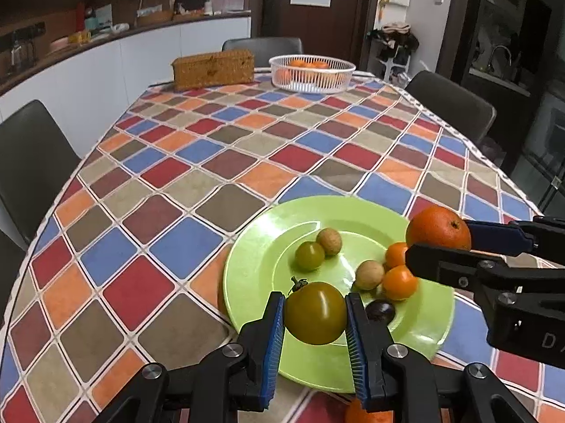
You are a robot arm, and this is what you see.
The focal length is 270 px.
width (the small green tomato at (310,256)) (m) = 0.03
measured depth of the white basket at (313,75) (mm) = 688
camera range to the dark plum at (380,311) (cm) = 22
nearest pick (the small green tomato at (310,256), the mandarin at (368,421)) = mandarin
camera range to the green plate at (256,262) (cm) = 26
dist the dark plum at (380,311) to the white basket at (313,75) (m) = 0.70
